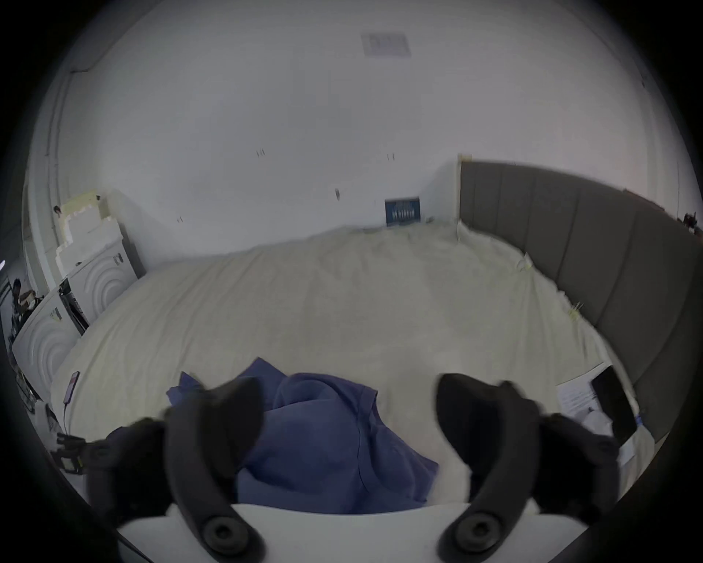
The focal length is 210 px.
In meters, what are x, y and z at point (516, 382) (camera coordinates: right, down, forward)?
(0.249, 0.151, 0.226)

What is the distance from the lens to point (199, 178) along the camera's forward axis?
33.37 inches

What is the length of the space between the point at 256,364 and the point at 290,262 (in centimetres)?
43.6

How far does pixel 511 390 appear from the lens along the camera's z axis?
60mm

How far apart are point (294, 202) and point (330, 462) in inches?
39.95

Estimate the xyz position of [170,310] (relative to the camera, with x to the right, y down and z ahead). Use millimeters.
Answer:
(-631, 97, 538)

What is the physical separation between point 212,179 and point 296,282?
0.849 metres

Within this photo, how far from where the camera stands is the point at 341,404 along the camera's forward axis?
25.0 cm

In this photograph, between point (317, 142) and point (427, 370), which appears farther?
point (317, 142)

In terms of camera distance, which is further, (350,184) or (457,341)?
(350,184)

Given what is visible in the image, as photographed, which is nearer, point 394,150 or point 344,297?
point 344,297

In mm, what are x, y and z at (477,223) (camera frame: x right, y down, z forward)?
(501, -233, 714)

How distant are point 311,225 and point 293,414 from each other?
0.921 meters

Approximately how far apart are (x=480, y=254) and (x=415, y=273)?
0.738 feet

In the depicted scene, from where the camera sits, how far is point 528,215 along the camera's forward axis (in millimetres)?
420

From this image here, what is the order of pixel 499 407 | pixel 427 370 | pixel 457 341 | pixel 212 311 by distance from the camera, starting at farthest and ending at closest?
pixel 212 311 → pixel 457 341 → pixel 427 370 → pixel 499 407

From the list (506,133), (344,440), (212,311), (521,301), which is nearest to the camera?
(344,440)

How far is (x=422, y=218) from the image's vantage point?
39.50 inches

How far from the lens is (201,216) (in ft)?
3.145

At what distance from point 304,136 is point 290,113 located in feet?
0.477

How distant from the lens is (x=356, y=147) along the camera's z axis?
2.730ft

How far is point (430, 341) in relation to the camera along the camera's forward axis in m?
0.335

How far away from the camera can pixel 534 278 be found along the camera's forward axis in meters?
0.380
